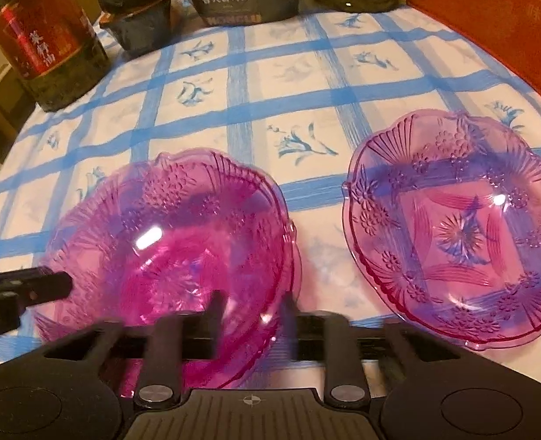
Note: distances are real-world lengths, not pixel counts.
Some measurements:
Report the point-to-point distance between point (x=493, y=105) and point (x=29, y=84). Approximately 67.2 cm
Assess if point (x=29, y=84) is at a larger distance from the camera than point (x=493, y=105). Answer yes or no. Yes
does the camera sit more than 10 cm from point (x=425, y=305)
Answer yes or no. Yes
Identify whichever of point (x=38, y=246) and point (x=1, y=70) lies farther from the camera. Point (x=1, y=70)
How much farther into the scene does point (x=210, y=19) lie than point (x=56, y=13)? Approximately 11.4 cm
